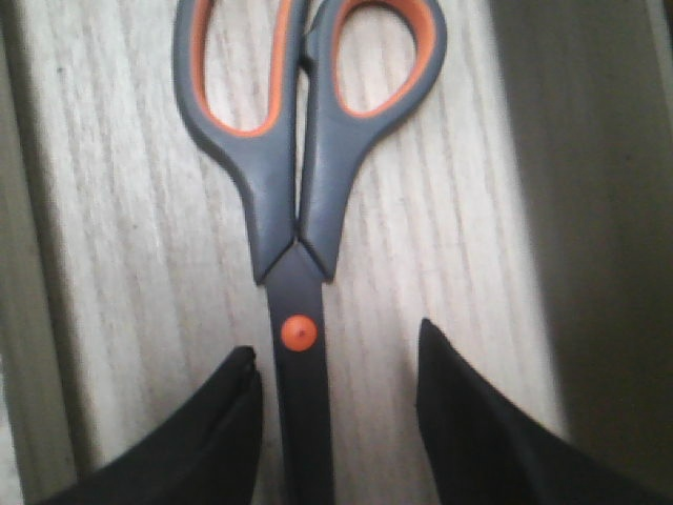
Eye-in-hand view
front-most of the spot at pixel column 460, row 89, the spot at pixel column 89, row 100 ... The spot at pixel column 89, row 100.
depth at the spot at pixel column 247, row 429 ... 98 mm.
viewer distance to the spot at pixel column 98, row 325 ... 134 mm.
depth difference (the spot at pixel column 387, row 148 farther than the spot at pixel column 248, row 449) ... 62 mm.
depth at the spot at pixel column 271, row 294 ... 142 mm.
